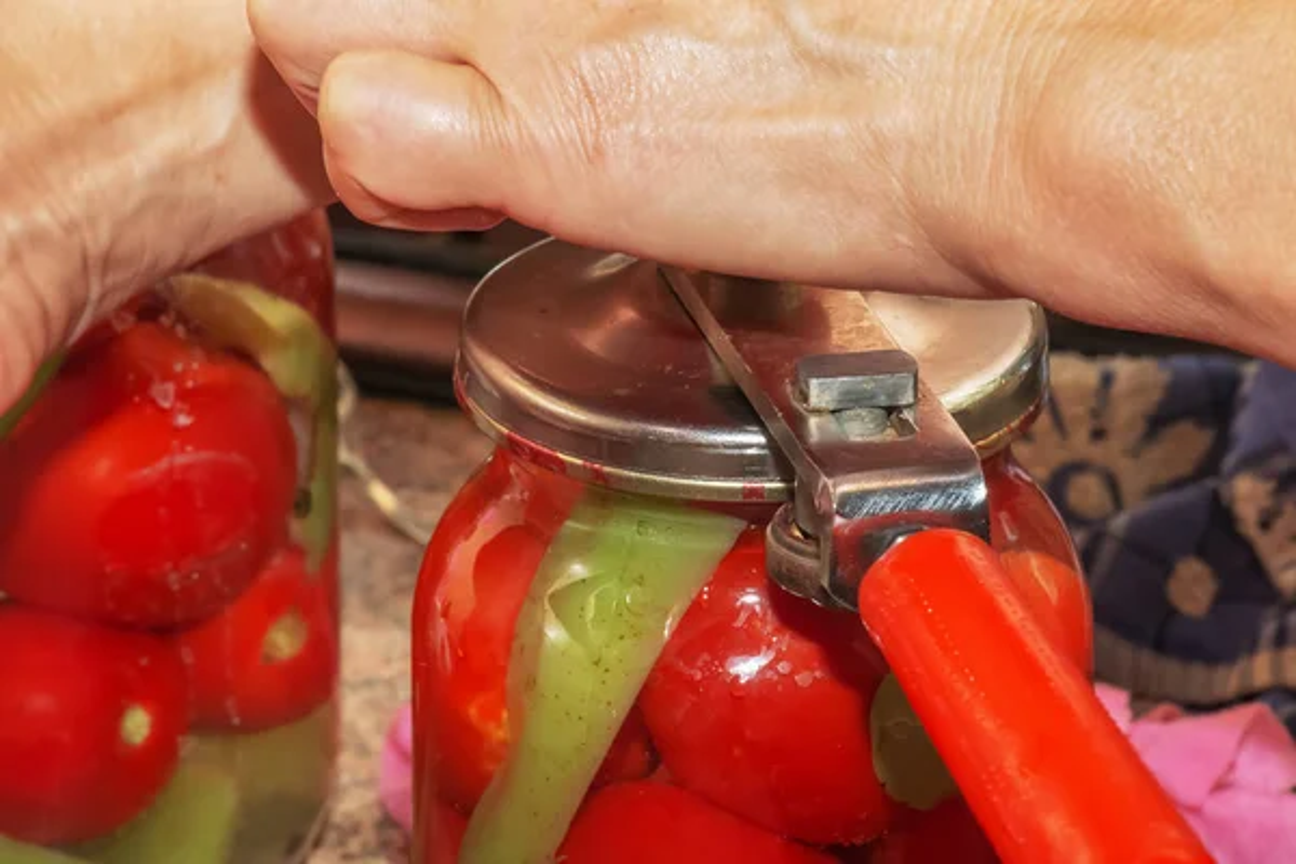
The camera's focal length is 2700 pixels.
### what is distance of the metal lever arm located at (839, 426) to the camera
14.9 inches.

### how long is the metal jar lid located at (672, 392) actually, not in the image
3.5 inches.

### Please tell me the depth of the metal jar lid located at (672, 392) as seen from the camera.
15.7 inches.

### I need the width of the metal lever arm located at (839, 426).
0.8 inches.

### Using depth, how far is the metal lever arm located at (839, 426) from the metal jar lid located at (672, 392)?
1.2 inches.

